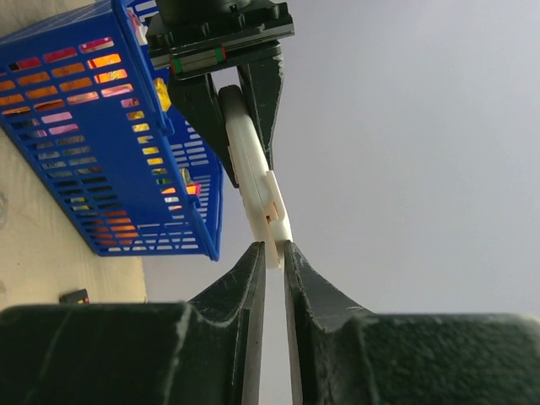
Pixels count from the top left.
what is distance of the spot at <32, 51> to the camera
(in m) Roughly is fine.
0.35 m from the camera.
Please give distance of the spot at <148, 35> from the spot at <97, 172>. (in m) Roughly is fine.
About 0.32 m.
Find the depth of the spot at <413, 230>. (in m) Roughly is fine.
Roughly 0.70 m from the viewpoint.
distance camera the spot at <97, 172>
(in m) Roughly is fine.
Roughly 0.44 m from the viewpoint.
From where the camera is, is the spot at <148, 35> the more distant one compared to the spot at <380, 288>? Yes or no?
no
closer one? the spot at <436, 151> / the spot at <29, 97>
The spot at <29, 97> is in front.
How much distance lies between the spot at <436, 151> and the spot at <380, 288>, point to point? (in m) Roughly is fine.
Just about 0.32 m.
